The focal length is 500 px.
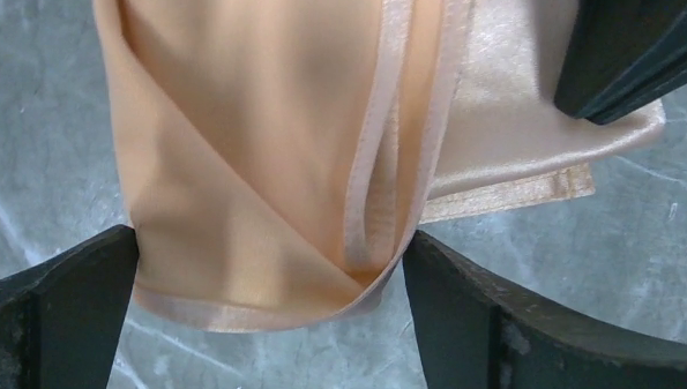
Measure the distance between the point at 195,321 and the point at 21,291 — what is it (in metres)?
0.06

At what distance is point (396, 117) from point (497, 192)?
48 millimetres

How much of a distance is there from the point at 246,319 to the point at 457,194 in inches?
3.11

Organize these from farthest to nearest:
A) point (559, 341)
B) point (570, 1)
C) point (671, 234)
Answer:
point (671, 234) → point (570, 1) → point (559, 341)

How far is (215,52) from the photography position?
138 millimetres

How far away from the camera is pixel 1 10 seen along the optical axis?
0.14m

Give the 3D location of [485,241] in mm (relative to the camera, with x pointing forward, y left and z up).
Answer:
(177, -48, -16)

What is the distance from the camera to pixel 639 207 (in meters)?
0.18

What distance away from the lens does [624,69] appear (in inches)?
5.06

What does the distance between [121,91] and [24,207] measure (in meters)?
0.07

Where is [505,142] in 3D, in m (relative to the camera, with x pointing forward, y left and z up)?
(0.160, -0.049, 0.016)

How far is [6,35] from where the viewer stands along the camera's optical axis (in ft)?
0.48

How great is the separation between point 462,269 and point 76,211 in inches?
5.13

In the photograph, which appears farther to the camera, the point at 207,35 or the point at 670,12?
the point at 207,35

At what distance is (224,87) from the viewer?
14.0 centimetres

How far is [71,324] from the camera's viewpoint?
100 mm

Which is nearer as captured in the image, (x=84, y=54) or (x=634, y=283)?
(x=84, y=54)

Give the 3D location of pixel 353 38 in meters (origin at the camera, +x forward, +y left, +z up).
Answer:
(0.141, -0.003, 0.044)

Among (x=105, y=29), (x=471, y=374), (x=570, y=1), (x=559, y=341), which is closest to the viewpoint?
(x=559, y=341)

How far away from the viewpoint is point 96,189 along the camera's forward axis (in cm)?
16.3

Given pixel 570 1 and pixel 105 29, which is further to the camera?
pixel 570 1

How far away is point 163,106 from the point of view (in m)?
0.13

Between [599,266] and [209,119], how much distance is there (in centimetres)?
14.1
